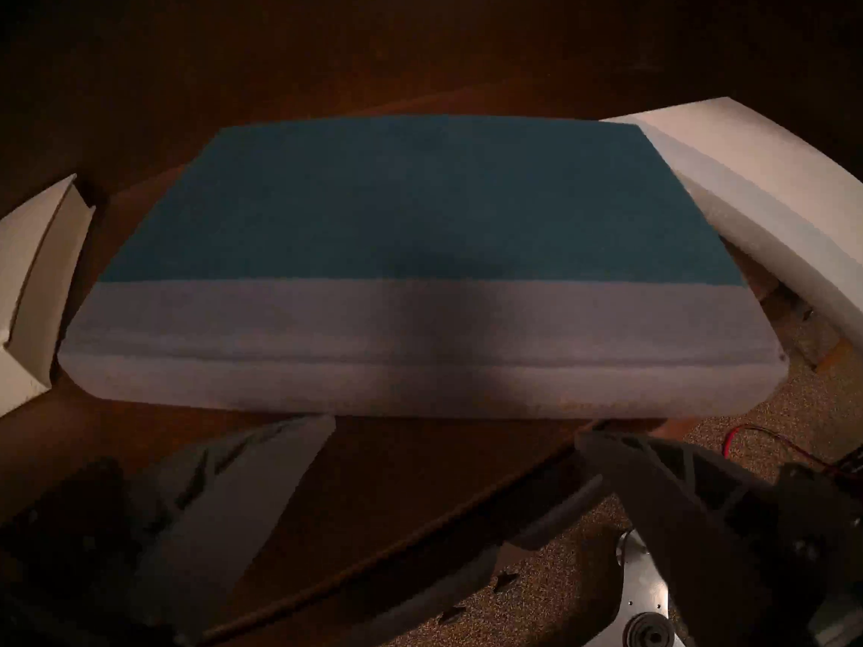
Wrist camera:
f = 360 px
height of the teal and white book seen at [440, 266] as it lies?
1.5 inches
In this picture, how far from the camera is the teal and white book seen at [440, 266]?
4.3 inches
